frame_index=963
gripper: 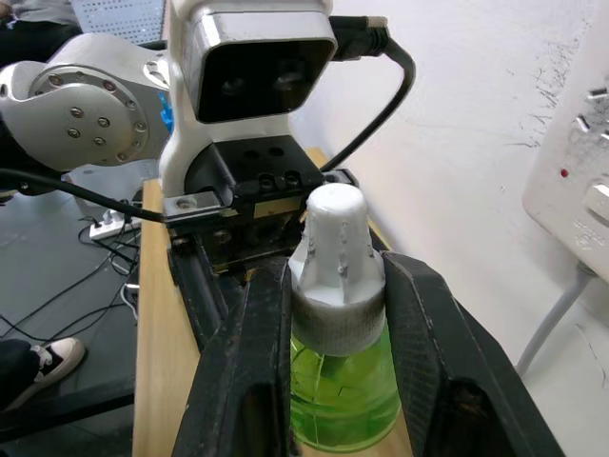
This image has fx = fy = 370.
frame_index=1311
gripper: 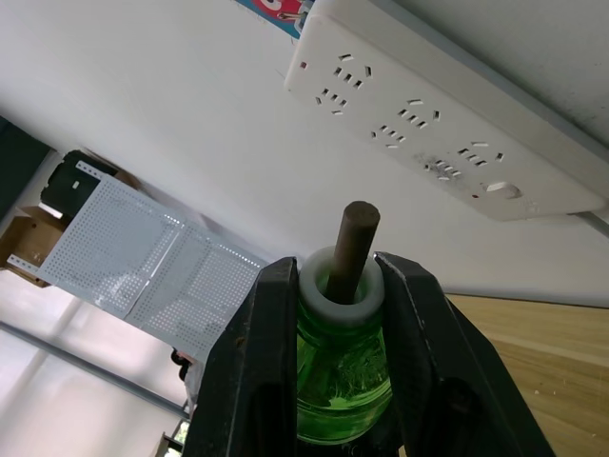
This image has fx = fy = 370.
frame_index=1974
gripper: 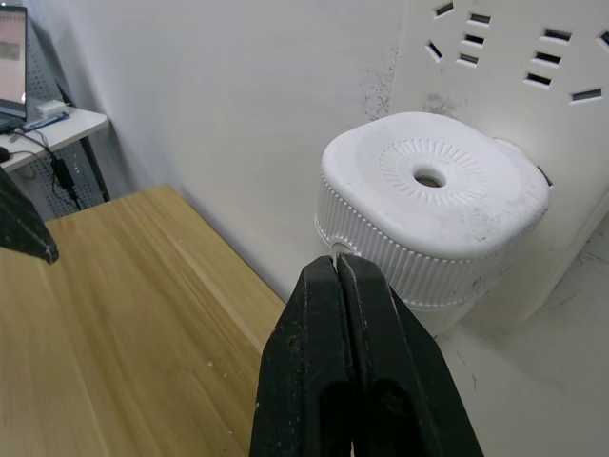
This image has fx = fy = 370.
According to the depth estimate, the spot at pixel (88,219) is 51.7cm from the camera.
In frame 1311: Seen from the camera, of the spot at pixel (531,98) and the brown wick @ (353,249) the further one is the spot at pixel (531,98).
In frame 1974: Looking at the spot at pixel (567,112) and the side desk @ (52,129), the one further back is the side desk @ (52,129).
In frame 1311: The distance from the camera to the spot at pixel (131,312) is 136.1cm.
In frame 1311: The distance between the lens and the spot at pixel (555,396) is 29.5cm.
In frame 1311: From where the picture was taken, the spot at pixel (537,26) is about 12.9cm away.
